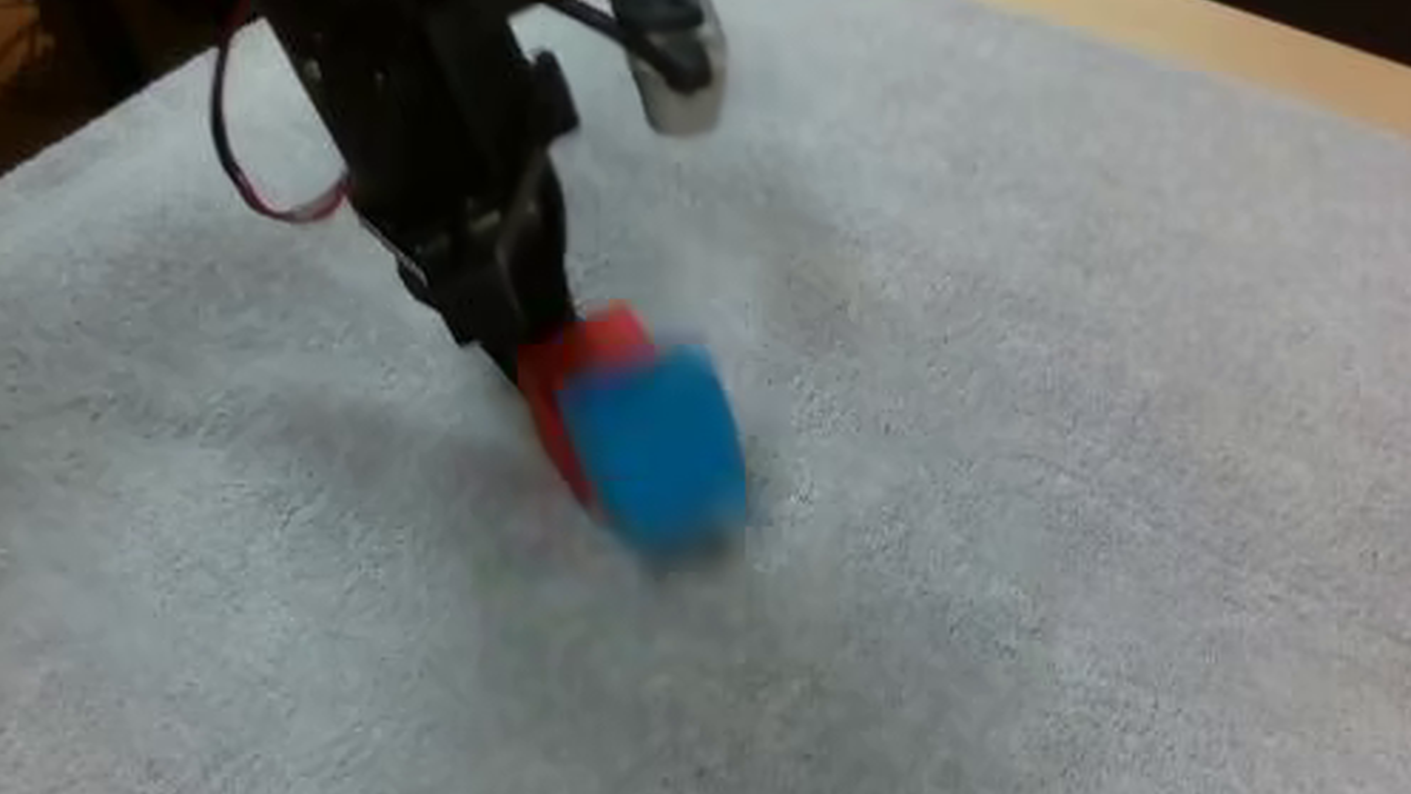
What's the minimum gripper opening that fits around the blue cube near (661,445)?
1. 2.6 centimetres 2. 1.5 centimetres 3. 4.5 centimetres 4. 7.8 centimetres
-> 3
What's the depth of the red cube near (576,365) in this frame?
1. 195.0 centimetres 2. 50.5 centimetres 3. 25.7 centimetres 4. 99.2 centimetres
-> 2
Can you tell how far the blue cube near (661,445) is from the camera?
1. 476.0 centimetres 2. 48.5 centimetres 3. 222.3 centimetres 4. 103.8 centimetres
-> 2
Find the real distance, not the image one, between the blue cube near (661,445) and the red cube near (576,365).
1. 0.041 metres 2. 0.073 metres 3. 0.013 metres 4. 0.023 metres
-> 1
